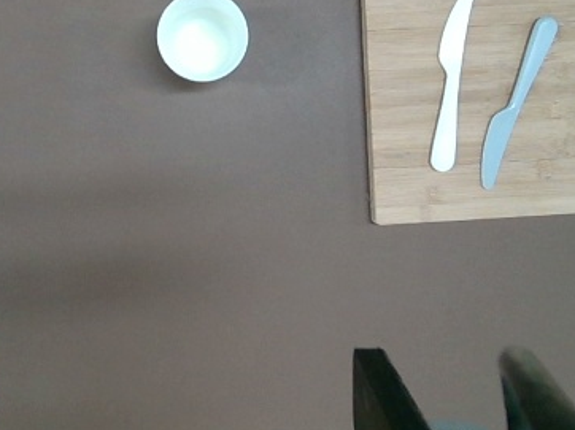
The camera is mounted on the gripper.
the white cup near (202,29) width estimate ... 8.1 centimetres
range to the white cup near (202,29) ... 57.2 centimetres
